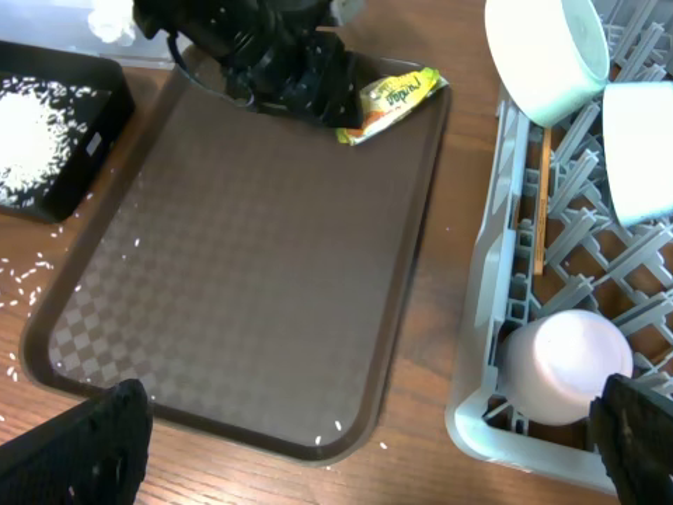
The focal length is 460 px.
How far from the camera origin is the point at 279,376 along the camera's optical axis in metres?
0.368

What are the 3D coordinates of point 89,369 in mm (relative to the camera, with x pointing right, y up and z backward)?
(-202, -96, -384)

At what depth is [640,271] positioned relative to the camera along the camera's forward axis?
0.371 metres

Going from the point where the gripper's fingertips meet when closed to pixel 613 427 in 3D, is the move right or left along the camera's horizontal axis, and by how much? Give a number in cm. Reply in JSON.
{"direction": "right", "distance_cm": 4.8}

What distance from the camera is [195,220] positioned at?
0.435 metres

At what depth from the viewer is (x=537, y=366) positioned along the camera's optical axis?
26.2 centimetres

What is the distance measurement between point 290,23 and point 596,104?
0.844 feet

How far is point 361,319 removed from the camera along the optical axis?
38.2 centimetres

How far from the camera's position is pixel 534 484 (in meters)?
0.321

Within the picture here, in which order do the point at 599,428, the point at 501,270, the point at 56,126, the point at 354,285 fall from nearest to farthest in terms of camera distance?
1. the point at 599,428
2. the point at 501,270
3. the point at 354,285
4. the point at 56,126

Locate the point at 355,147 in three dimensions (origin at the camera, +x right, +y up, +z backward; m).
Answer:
(0.020, 0.105, -0.456)

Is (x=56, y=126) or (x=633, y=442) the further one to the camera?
(x=56, y=126)

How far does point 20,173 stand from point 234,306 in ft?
0.898

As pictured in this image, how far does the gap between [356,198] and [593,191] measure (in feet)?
0.701

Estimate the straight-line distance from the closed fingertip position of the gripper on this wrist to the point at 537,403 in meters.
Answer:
0.230

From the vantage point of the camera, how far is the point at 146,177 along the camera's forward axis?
461 millimetres

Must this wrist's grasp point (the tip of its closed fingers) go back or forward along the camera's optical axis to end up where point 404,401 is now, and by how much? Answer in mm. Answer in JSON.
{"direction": "forward", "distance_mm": 257}

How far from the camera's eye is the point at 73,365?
1.266ft

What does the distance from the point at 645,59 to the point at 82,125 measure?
1.934 ft

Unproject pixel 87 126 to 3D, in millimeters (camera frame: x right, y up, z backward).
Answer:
(-238, 121, -449)

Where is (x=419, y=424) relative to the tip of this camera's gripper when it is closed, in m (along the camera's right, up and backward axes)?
(0.058, -0.097, -0.250)

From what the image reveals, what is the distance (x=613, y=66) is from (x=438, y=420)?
1.365 feet

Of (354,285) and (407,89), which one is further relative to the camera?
(407,89)

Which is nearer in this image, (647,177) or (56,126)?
(647,177)

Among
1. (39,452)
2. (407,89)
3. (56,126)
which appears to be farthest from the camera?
(56,126)

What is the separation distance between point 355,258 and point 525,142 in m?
0.169

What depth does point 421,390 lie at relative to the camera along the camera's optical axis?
0.355 m
